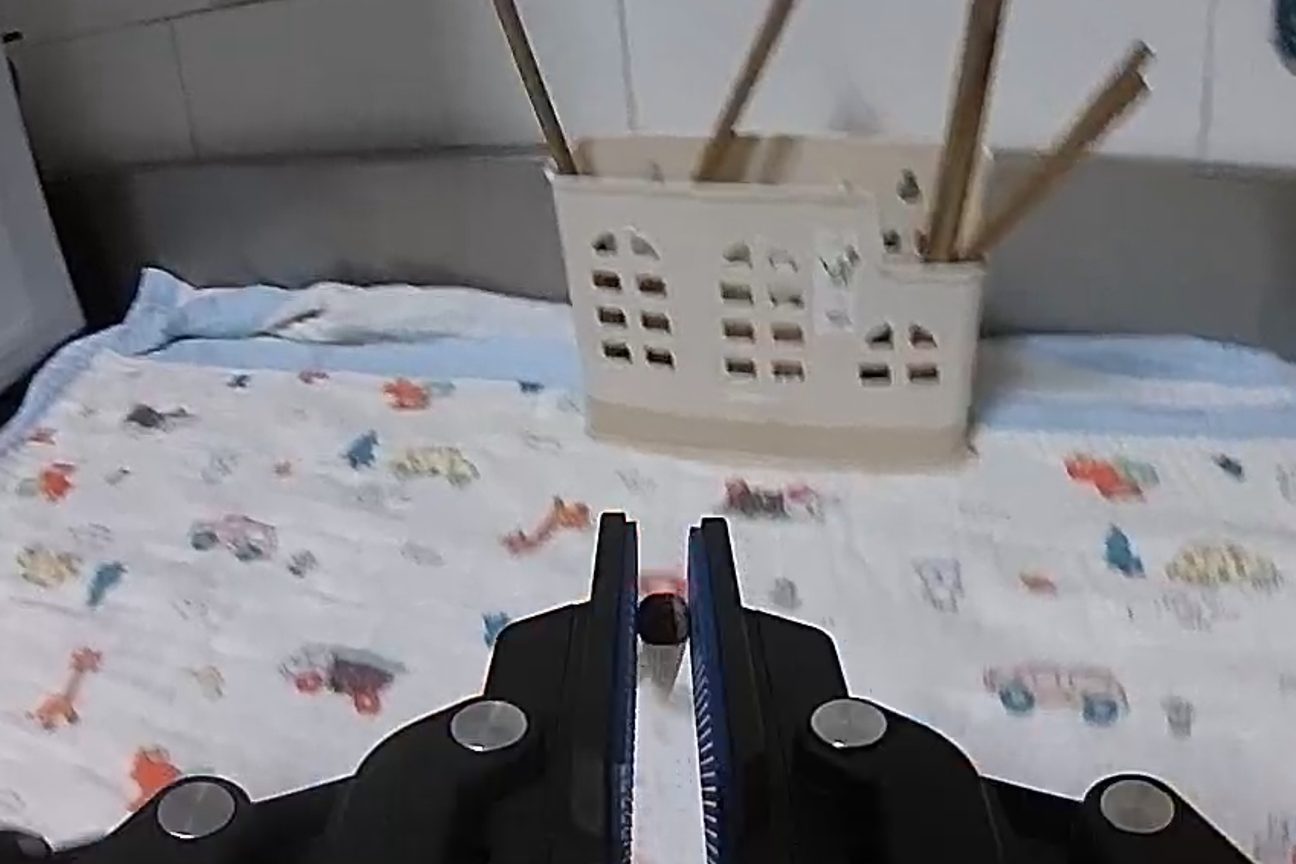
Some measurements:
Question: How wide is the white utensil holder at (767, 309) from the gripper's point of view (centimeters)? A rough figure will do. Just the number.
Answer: 19

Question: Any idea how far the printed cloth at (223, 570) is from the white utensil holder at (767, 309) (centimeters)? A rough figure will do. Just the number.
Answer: 28

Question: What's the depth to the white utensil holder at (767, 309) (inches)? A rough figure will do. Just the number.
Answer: 16

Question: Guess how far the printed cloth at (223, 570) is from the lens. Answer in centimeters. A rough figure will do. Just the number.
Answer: 41

